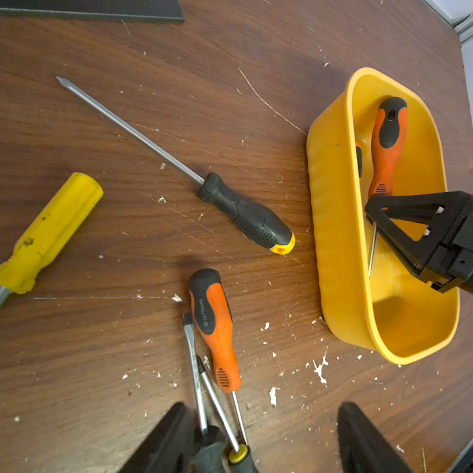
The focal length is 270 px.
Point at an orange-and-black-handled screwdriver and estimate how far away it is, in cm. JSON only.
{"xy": [391, 123], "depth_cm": 25.6}
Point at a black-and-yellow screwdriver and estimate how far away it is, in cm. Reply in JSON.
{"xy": [262, 227], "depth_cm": 20.9}
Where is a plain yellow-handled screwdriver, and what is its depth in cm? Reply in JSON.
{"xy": [41, 242], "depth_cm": 13.9}
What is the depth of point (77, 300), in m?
0.158
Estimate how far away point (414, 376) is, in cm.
34.8
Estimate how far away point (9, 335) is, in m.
0.140
